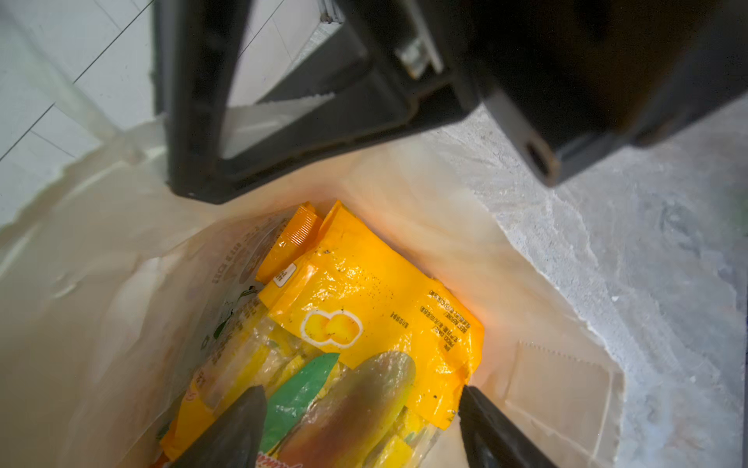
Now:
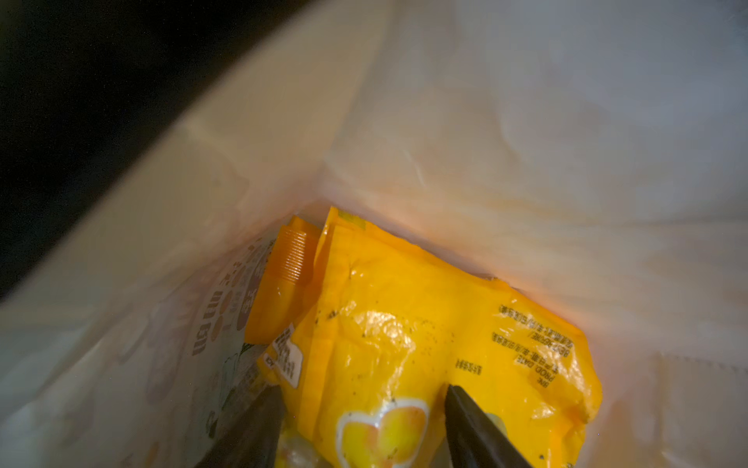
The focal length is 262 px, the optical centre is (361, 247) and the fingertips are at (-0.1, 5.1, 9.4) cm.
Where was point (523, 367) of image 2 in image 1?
[437, 335]
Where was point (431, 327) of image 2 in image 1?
[378, 282]
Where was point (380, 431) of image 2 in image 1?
[329, 321]
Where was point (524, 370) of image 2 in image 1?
[437, 337]
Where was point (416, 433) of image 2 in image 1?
[350, 333]
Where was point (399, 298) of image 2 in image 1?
[365, 259]
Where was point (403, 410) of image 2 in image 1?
[346, 316]
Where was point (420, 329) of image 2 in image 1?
[370, 280]
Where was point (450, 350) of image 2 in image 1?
[388, 302]
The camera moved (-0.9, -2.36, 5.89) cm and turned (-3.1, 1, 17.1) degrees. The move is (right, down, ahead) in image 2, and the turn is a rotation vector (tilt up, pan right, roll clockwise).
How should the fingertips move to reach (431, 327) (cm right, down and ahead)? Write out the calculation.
Match in image 1: (378, 282)
Lens distortion: small
Corrected for the turn = (378, 282) rotated by (3.1, -1, -17.1) degrees = (381, 262)
Disparity in y = 262 - 327 = -65 px
Pixels from centre = 262 - 247 = 15 px
Depth = (focal length * move down - pixels from centre * move ahead) / disparity = (262 * (-2.36) - 15 * 5.89) / (-65) = (-618.32 - 88.35) / (-65) = -706.67 / (-65) = 10.9 cm
Right of the camera ~ 2.9 cm
Down from the camera ~ 3.1 cm
From the fingertips = (right, down, depth) - fingertips = (2.9, 3.1, 10.9) - (-0.1, 5.1, 9.4) = (3.0, -2.0, 1.5) cm
Between the fingers? no
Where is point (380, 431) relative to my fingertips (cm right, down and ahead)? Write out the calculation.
Match in image 1: (329, 321)
Lens distortion: small
Corrected for the turn = (329, 321) rotated by (3.1, -1, -17.1) degrees = (346, 313)
Disparity in y = 313 - 431 = -118 px
Pixels from centre = 313 - 247 = 66 px
Depth = (focal length * move down - pixels from centre * move ahead) / disparity = (262 * (-2.36) - 66 * 5.89) / (-118) = (-618.32 - 388.74) / (-118) = -1007.06 / (-118) = 8.5 cm
Right of the camera ~ 0.6 cm
Down from the camera ~ 5.6 cm
From the fingertips = (right, down, depth) - fingertips = (0.6, 5.6, 8.5) - (-0.1, 5.1, 9.4) = (0.7, 0.5, -0.9) cm
Between the fingers? yes
